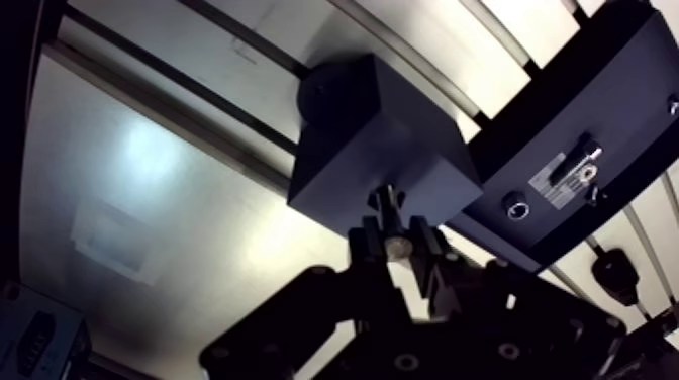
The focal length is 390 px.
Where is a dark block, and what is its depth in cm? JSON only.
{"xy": [374, 131], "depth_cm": 17.2}
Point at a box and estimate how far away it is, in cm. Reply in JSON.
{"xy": [31, 338], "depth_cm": 36.3}
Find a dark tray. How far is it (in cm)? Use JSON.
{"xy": [616, 80], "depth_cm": 20.2}
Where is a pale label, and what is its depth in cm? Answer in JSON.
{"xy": [554, 180], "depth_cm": 25.3}
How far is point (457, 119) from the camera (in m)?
0.24
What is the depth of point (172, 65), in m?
0.22
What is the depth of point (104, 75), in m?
0.22
